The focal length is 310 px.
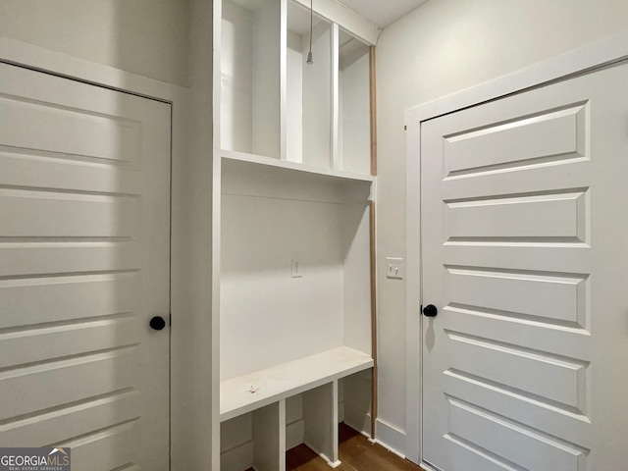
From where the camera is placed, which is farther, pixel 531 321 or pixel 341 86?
pixel 341 86

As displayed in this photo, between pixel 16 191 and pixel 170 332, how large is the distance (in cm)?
87

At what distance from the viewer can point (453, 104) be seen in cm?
162

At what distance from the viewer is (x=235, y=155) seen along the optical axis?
144 cm

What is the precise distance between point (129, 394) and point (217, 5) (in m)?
1.83

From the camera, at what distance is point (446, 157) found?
1.66m

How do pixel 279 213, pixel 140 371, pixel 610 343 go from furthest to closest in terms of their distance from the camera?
pixel 279 213 → pixel 140 371 → pixel 610 343

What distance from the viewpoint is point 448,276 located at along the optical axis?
1662 millimetres

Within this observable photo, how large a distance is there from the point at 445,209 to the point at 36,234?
1.88 metres

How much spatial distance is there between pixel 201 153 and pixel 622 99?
1711mm

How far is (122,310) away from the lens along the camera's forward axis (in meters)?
1.45

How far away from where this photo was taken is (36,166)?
4.12 feet

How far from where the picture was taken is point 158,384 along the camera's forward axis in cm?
154

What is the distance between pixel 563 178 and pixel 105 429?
2.28 metres

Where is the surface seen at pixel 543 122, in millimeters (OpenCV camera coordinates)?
(987, -488, 1339)

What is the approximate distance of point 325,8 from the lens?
1.78 meters

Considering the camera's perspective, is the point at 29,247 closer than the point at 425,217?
Yes

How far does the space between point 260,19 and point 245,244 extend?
1.29 m

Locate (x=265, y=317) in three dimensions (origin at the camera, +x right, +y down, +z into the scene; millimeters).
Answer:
(-290, 490, 1858)

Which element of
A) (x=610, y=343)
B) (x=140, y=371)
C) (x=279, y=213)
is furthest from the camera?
(x=279, y=213)

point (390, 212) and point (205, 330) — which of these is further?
point (390, 212)

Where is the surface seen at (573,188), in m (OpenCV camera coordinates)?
(1.06, -0.19, 1.26)

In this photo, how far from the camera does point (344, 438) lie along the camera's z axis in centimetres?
207
